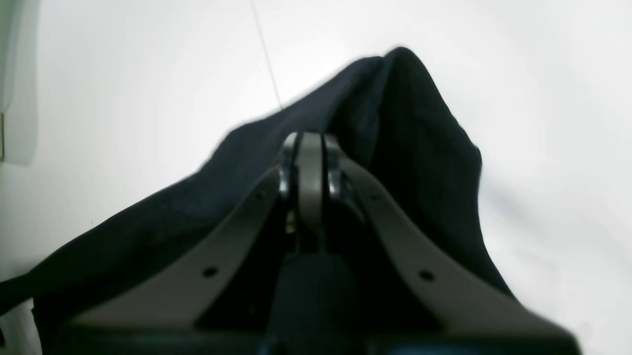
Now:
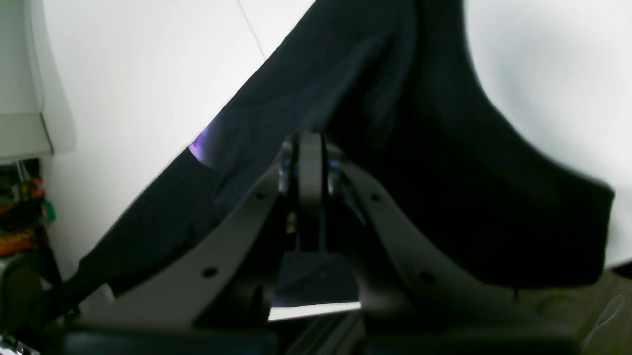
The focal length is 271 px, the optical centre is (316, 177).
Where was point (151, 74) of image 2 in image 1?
[162, 123]
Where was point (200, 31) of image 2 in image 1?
[233, 106]
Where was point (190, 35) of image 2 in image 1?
[220, 106]
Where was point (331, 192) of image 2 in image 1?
on the gripper
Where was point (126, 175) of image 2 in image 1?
[93, 210]
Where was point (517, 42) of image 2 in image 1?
[521, 221]
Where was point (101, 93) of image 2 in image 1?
[89, 118]
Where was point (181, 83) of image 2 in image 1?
[197, 144]
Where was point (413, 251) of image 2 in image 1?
on the gripper
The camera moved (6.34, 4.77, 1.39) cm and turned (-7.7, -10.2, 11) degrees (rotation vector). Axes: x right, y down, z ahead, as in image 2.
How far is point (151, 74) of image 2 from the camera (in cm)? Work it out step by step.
In image 1: (162, 123)
Lens distortion: small
Without the rotation = (162, 123) rotated by (7.7, 10.2, -11) degrees = (207, 115)
Parallax in x = 207 - 151 = 56 px
Pixels from centre = 207 - 316 = -109 px
Depth = (focal length × move right - pixels from centre × move ahead) / parallax = (271 × 6.34 - (-109) × 1.39) / 56 = (1718.14 - (-151.51)) / 56 = 1869.65 / 56 = 33.4 cm
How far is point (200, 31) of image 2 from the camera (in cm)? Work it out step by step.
In image 1: (233, 106)
Lens distortion: small
Without the rotation = (233, 106) rotated by (7.7, 10.2, -11) degrees = (266, 82)
Parallax in x = 266 - 200 = 66 px
Pixels from centre = 266 - 316 = -50 px
Depth = (focal length × move right - pixels from centre × move ahead) / parallax = (271 × 6.34 - (-50) × 1.39) / 66 = (1718.14 - (-69.5)) / 66 = 1787.64 / 66 = 27.1 cm
